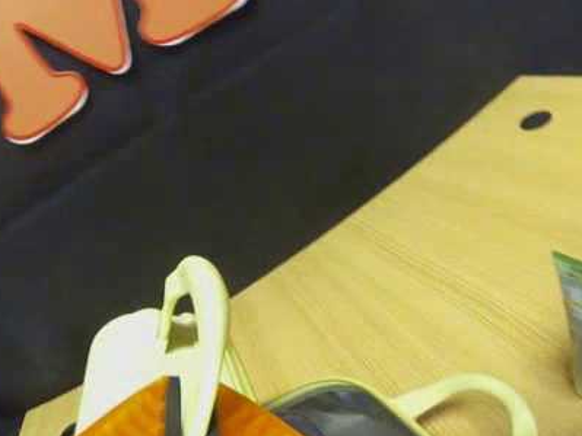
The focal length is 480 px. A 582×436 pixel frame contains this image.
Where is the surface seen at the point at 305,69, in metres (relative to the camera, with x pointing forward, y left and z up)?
(0.623, -0.027, 0.233)

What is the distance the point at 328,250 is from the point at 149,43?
424mm

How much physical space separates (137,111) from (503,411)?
553 mm

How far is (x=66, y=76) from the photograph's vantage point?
0.499m

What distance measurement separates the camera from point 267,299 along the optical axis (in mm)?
679

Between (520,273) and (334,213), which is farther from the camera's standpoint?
(334,213)

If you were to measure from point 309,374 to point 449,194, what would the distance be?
0.342m

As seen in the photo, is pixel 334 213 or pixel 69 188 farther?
pixel 334 213

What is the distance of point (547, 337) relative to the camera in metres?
0.365

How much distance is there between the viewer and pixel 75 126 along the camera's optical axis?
0.533 m

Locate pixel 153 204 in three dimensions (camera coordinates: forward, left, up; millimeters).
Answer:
(622, 188, 20)

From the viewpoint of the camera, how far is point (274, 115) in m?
0.634

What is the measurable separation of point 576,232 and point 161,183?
0.526m

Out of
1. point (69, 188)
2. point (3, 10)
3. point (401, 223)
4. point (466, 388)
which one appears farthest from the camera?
point (401, 223)

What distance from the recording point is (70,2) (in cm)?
46.2

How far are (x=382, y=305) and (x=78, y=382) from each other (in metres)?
0.544

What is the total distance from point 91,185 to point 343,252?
14.66 inches

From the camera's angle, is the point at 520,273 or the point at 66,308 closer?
the point at 520,273

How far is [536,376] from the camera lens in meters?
0.338

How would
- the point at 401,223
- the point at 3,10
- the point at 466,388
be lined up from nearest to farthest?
the point at 466,388, the point at 3,10, the point at 401,223

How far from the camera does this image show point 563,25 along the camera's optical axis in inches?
26.96

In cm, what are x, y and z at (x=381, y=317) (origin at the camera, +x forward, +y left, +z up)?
(52.4, -10.8, -12.9)

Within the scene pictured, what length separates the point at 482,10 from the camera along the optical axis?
2.259ft
